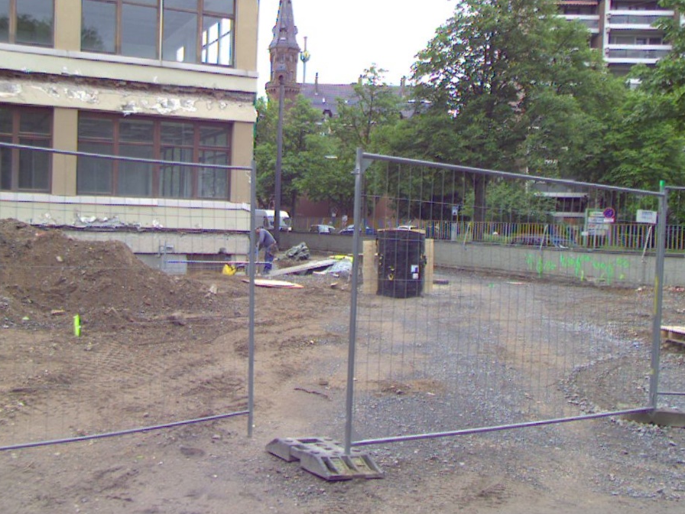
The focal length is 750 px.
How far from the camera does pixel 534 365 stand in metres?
9.15

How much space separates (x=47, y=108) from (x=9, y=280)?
12283mm

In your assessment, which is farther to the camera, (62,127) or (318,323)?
(62,127)

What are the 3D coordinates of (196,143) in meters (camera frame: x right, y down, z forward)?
(-4.85, -3.60, 24.48)

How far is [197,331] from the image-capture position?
31.5ft

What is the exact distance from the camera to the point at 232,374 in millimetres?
7400

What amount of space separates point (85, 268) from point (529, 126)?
2276 cm

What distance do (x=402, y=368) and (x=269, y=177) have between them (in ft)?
141

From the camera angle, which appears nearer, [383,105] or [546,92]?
[546,92]

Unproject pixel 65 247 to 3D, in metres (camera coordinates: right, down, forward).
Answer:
(-4.83, -0.15, 12.67)

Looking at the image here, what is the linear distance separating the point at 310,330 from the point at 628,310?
7136 millimetres

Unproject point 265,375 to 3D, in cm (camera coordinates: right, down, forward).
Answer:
(-78, 114, 749)

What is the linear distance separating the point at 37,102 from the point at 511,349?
57.1 ft

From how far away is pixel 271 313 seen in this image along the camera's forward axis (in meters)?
12.2

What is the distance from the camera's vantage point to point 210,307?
12.3 m

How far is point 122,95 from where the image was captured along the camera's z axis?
75.0 ft

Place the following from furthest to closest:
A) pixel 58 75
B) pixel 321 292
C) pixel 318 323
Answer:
1. pixel 58 75
2. pixel 321 292
3. pixel 318 323

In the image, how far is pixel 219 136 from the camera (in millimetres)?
30038

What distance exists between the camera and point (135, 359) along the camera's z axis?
7.50 m

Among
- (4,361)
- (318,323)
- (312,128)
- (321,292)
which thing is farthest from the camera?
(312,128)

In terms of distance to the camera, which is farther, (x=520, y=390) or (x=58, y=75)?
(x=58, y=75)

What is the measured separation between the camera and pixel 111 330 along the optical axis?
31.0 ft

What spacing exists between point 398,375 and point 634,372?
265 centimetres
